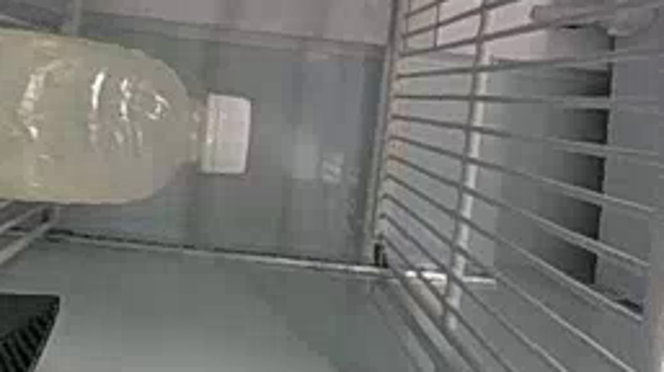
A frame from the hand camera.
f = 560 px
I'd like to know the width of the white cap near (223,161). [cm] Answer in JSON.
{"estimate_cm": 1.7}

